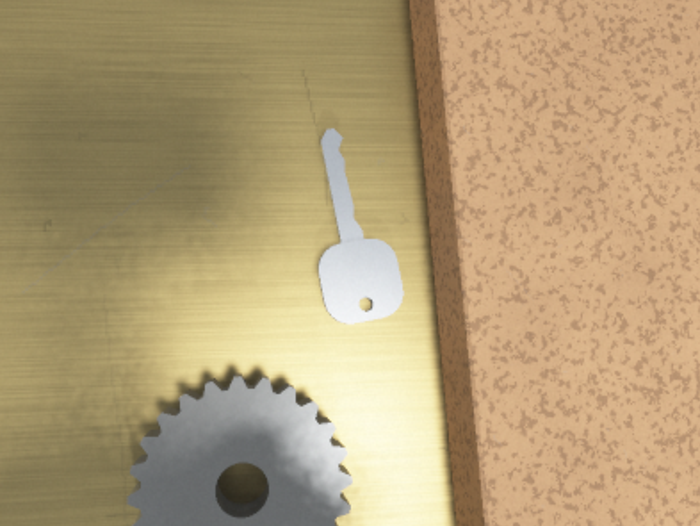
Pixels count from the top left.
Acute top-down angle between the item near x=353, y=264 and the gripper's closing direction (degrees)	80°
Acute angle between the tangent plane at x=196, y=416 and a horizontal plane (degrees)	0°
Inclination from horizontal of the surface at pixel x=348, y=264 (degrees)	0°
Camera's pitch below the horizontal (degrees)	79°
